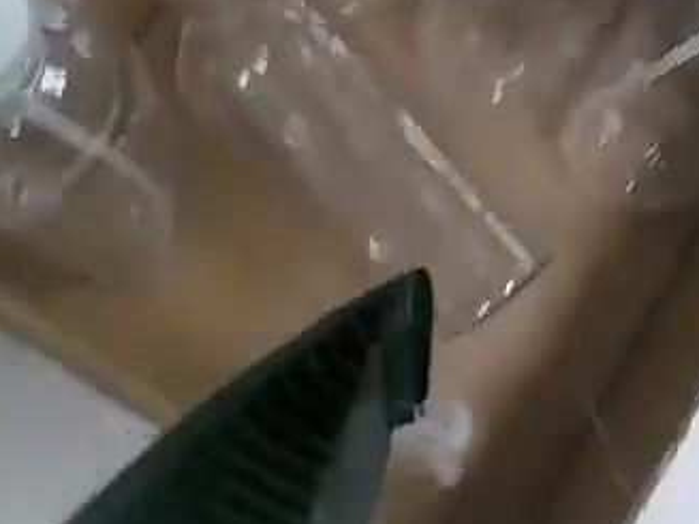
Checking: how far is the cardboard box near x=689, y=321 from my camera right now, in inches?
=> around 9 inches
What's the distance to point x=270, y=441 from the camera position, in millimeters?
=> around 106 millimeters
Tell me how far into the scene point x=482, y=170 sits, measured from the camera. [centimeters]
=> around 26 centimeters
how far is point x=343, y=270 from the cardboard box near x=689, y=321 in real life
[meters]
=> around 0.09 meters
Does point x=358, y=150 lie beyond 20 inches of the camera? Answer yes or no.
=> no
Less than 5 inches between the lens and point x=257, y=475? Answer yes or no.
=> yes
